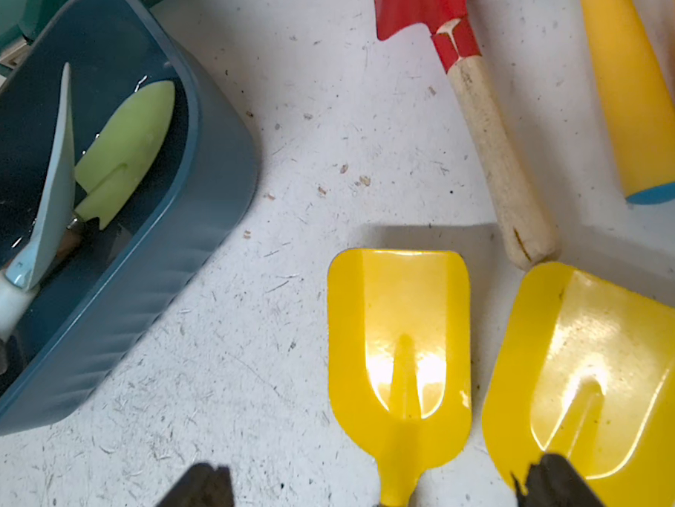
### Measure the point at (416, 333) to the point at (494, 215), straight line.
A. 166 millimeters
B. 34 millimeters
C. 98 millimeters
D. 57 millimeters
D. 57 millimeters

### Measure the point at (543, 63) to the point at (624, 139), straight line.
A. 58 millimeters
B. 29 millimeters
A. 58 millimeters

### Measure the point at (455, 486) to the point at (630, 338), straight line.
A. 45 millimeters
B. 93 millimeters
B. 93 millimeters

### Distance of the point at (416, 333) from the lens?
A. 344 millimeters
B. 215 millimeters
B. 215 millimeters

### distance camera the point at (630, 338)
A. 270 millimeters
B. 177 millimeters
B. 177 millimeters

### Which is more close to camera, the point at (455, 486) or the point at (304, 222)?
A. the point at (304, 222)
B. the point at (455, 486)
B. the point at (455, 486)

